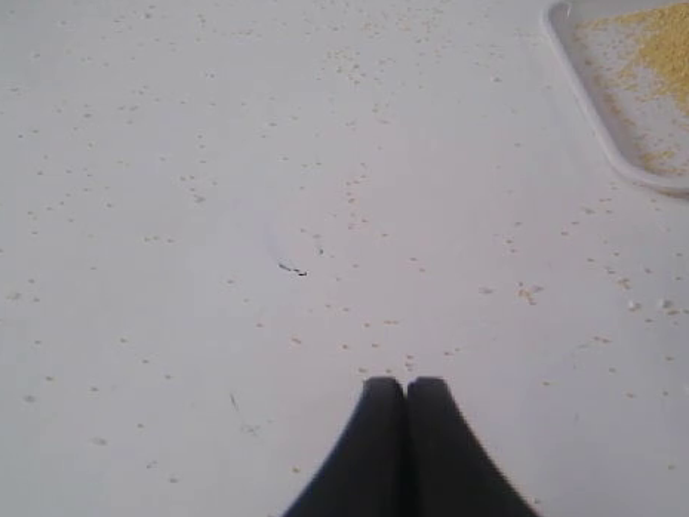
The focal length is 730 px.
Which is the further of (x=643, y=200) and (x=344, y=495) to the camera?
(x=643, y=200)

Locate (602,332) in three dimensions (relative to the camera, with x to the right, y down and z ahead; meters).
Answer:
(0.104, 0.030, 0.290)

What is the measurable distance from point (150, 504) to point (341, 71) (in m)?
0.283

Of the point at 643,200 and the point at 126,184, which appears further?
the point at 126,184

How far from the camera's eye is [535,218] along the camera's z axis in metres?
0.341

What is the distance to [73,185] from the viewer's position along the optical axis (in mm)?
399

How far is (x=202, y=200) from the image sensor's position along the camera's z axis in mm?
378

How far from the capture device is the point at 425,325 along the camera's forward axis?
0.303 meters

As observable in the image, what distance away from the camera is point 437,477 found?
0.085 meters

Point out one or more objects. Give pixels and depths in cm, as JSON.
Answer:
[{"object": "tray", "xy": [588, 70], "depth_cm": 41.8}]

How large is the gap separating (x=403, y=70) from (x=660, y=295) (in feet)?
0.713

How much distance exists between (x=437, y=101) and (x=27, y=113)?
24.7 cm

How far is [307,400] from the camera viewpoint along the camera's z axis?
284 mm

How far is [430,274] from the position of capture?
1.059 feet

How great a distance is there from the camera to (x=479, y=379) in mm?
281

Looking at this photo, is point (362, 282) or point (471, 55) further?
point (471, 55)

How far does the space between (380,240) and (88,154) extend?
0.601 feet

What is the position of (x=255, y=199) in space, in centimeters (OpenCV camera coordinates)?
(-4.5, -3.0, 37.4)
